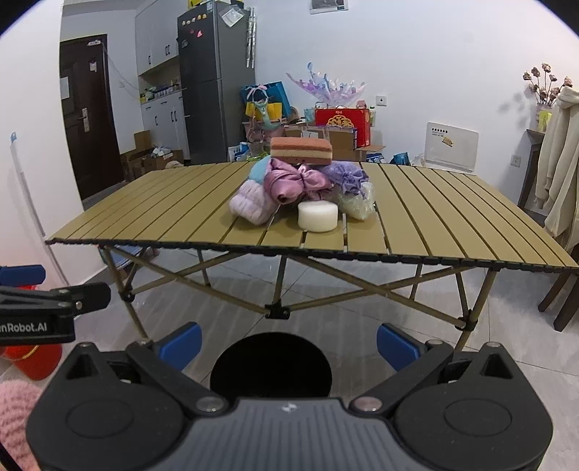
<question>How far back from the lens is the white round sponge at (x=317, y=216), in cm? Tell me briefly.</question>
<answer>38.7 cm.</answer>
<question>What's the camera depth reading for the brown layered sponge at (x=301, y=149), in cm? Answer in a sentence.</question>
<answer>Its depth is about 40.2 cm.</answer>
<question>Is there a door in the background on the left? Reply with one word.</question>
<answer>Yes</answer>
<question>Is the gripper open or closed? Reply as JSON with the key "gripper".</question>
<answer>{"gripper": "open"}</answer>
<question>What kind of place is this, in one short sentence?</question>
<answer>It is an indoor room with white walls and a pale tiled floor.</answer>
